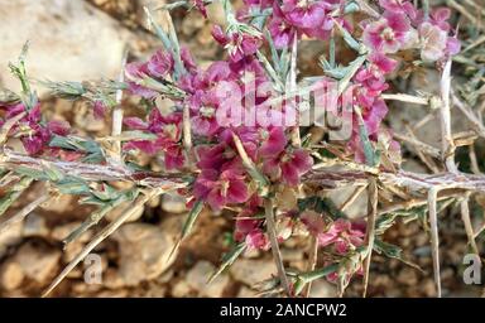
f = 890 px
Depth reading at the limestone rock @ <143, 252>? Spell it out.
twenty-nine centimetres
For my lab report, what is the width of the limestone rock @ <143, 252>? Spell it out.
two centimetres
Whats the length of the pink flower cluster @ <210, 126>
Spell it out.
three centimetres
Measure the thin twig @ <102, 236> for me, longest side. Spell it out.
three centimetres
